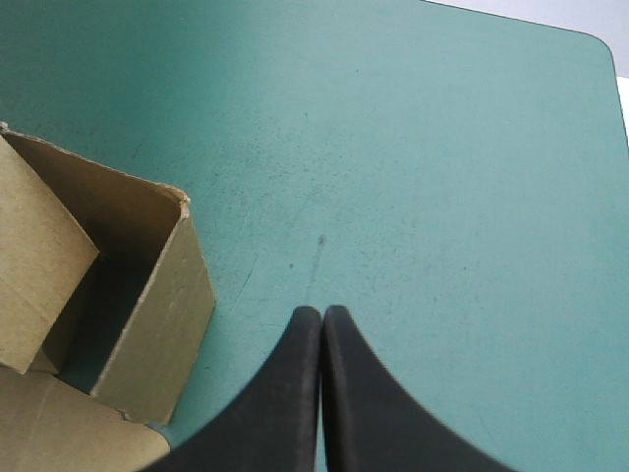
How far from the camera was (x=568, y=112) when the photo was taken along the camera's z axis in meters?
0.559

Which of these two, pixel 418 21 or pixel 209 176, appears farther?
pixel 418 21

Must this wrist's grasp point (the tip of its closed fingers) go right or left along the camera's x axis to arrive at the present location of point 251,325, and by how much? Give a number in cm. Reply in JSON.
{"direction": "left", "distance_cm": 5.3}

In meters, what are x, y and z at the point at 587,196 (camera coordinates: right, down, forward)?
(0.282, -0.018, 0.506)

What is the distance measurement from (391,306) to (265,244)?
12.4 centimetres

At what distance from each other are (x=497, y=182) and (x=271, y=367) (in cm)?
45.9

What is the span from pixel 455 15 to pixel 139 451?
0.582 m

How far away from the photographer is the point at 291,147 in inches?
19.27

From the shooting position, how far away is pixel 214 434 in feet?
0.224

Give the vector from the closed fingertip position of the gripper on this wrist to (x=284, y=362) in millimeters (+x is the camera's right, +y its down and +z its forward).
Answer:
(-7, -4, -32)

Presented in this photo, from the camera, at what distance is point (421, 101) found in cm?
54.0

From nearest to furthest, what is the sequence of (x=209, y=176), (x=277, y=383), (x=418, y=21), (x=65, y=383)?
(x=277, y=383)
(x=65, y=383)
(x=209, y=176)
(x=418, y=21)

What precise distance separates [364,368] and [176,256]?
18.0 centimetres

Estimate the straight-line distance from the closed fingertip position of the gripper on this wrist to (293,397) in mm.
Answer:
44

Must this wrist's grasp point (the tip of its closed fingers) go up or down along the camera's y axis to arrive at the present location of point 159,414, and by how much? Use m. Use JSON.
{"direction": "down", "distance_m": 0.103}

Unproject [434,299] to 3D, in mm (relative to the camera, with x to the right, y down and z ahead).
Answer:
(107, 76, 430)

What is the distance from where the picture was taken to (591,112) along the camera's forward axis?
0.564 meters

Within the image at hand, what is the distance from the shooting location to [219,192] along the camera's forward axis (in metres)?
0.455

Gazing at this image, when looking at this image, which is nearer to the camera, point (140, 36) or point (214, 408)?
point (214, 408)

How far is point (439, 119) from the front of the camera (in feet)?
1.744

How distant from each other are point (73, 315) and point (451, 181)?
36.4cm

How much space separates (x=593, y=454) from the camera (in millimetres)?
385

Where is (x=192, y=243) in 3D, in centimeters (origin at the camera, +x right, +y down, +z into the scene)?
(-6.8, 1.7, 27.0)

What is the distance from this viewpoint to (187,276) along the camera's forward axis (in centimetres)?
28.6

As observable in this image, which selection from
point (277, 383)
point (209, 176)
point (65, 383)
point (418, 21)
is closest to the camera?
point (277, 383)

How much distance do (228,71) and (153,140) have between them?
11.7 centimetres

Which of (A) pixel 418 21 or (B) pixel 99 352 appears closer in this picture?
(B) pixel 99 352
